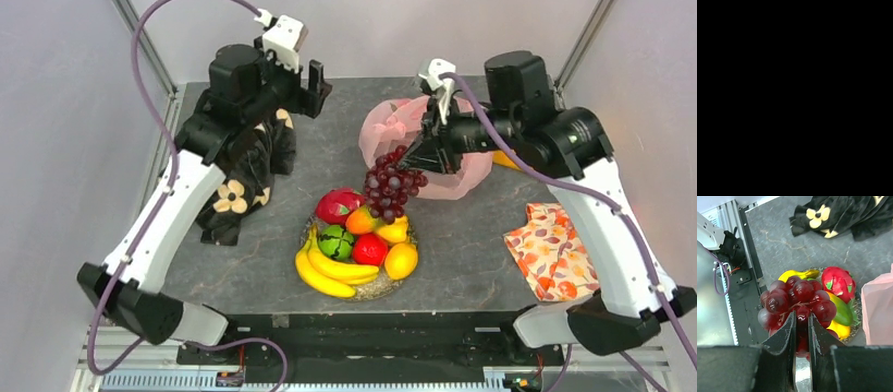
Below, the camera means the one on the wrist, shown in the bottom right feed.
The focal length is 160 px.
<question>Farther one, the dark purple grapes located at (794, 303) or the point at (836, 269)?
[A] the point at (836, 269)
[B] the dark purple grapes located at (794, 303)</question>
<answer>A</answer>
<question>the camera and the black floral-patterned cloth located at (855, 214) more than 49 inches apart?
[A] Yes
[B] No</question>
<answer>B</answer>
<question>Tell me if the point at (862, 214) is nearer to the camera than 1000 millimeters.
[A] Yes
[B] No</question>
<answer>A</answer>
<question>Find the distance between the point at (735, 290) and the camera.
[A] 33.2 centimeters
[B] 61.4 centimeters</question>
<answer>B</answer>
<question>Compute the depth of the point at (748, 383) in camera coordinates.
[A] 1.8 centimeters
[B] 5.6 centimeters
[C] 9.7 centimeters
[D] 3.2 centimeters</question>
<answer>D</answer>
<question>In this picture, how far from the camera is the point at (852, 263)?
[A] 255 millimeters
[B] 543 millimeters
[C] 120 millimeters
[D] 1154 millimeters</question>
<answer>B</answer>
